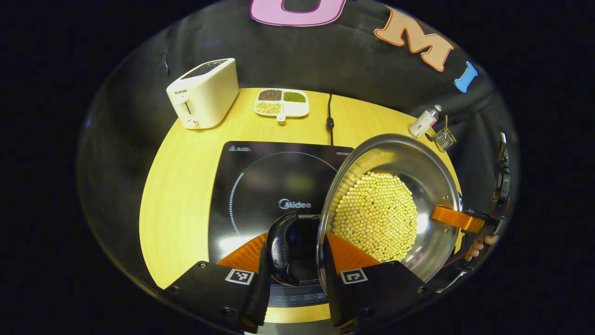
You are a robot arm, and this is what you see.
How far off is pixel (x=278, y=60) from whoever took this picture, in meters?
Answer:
Its depth is about 0.35 meters.
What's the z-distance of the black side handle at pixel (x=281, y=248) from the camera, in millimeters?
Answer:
Maybe 101 millimeters.
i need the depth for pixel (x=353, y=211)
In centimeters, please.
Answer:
That's 18 centimeters.
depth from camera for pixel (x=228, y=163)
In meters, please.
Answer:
0.24 meters, roughly.
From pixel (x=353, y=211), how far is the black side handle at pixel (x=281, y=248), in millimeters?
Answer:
Approximately 116 millimeters.
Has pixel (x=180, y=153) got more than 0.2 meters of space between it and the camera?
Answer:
yes
